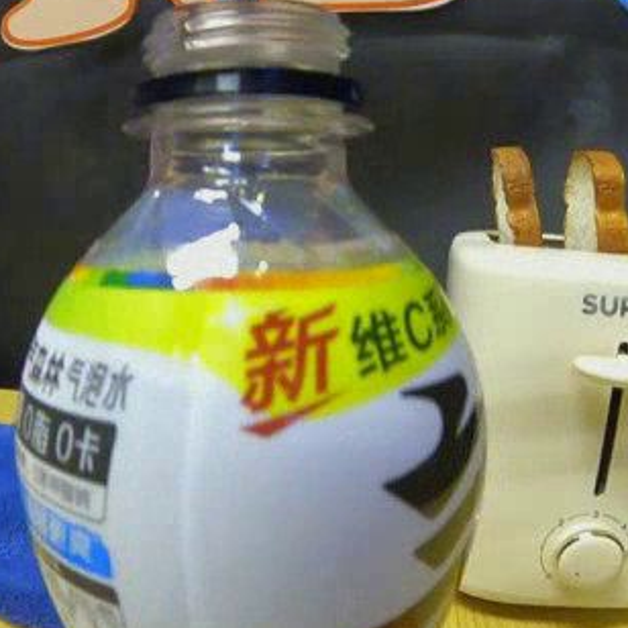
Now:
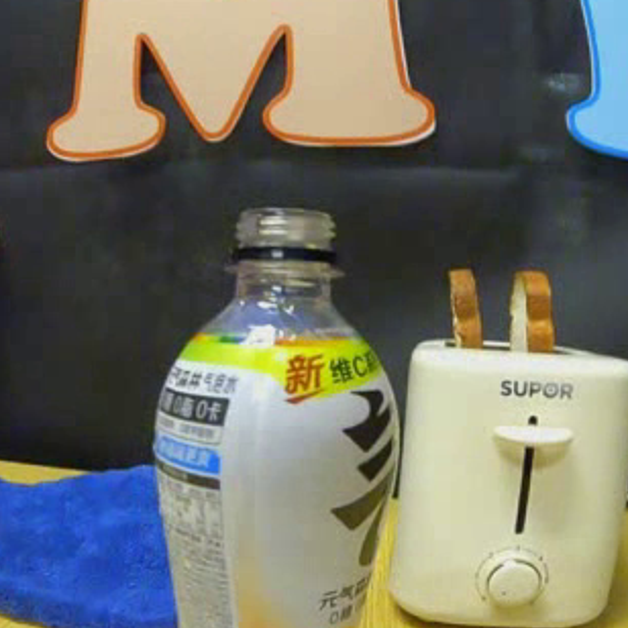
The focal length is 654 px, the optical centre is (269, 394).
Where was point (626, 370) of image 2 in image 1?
out of view
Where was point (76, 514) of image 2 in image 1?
hidden
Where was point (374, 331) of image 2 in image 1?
[396, 226]
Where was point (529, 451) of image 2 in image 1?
[618, 391]
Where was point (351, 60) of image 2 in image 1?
out of view
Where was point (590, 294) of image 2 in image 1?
out of view
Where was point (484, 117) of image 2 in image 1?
out of view
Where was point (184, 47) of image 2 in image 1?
out of view
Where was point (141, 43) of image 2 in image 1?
out of view
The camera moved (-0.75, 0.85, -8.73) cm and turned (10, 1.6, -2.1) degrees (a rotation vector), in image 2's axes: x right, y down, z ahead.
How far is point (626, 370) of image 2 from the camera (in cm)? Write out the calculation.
In image 1: out of view, so can't triangulate
Estimated depth ≈ 29.7 cm
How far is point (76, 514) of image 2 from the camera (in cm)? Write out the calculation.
In image 1: hidden, so can't triangulate
Estimated depth ≈ 40.3 cm
